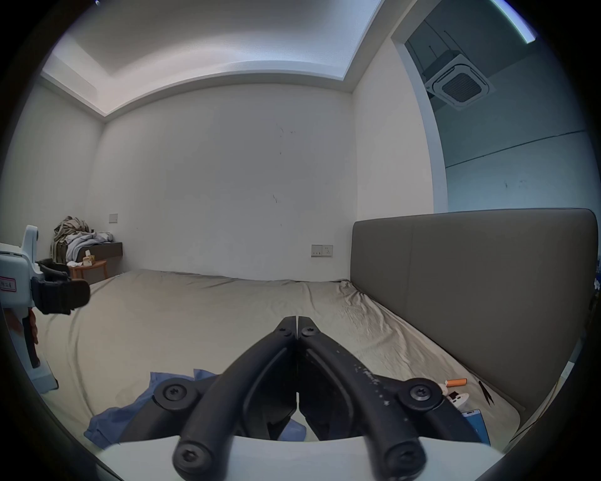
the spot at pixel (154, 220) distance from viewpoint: 123.6 centimetres
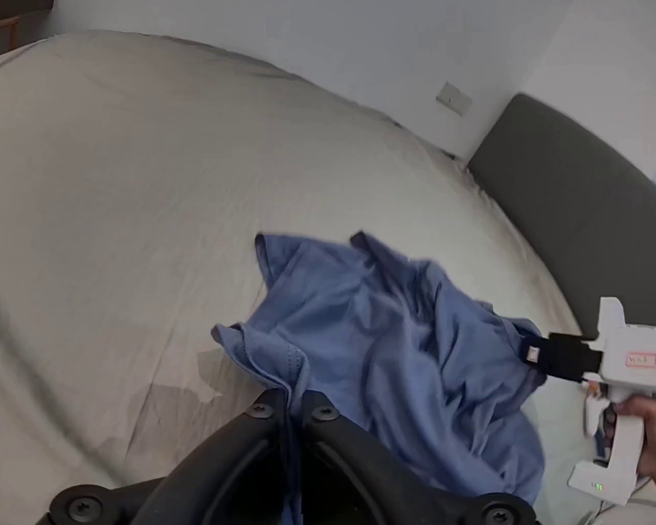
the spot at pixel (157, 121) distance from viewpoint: 39.3 centimetres
